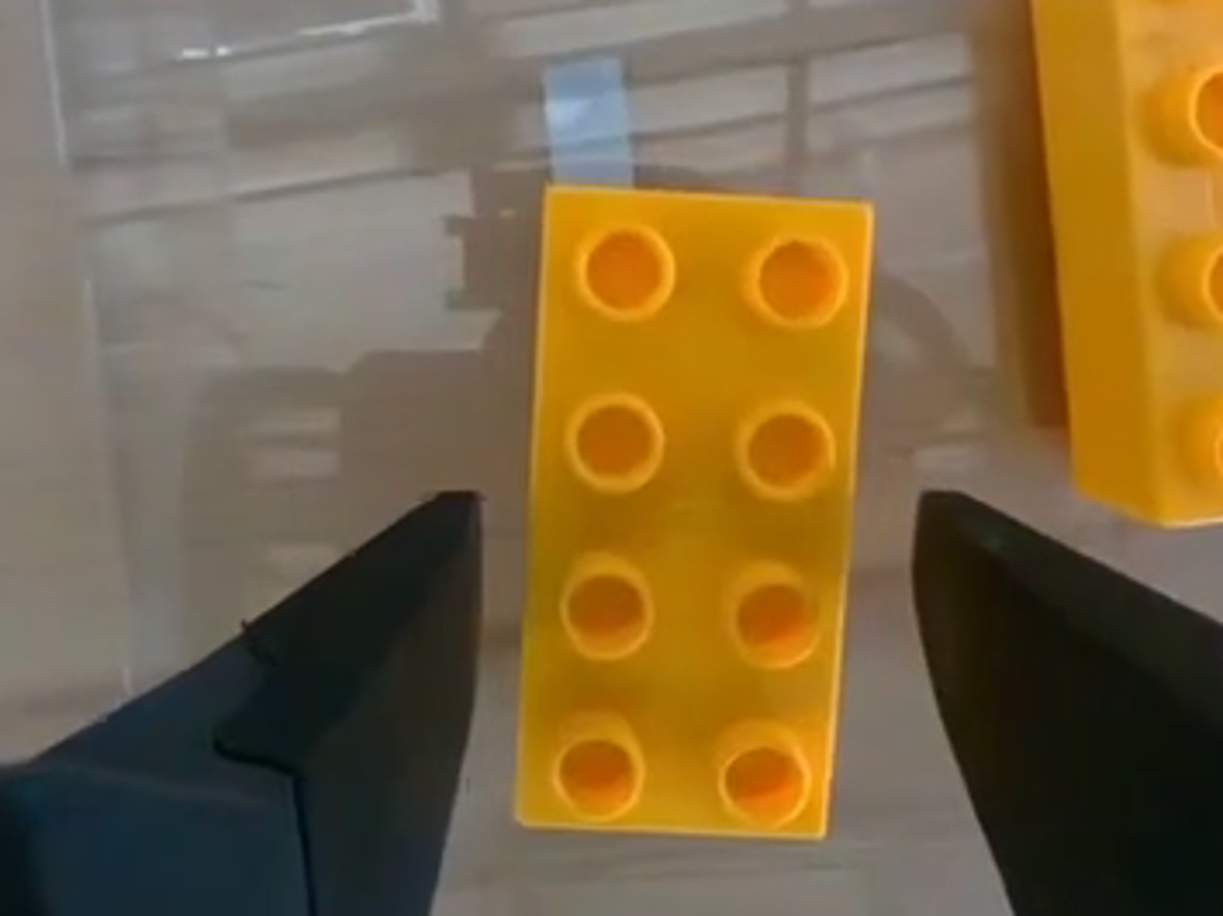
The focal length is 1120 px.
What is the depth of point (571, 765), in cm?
10.8
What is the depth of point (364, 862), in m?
0.070
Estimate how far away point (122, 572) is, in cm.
14.1
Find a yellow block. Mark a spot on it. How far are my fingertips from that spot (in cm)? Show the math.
Where the fingertips would meet: pixel (691, 555), depth ≈ 11.0 cm
Yellow block: pixel (689, 506), depth ≈ 10.9 cm
Ahead = object depth − fingertip depth = 10.9 − 11.0 = -0.1 cm
Right of the fingertips ≈ 0.0 cm
Down from the fingertips ≈ -0.5 cm
Distance = √(ahead² + right² + down²) = √((-0.1)² + 0.0² + (-0.5)²) = 0.5 cm
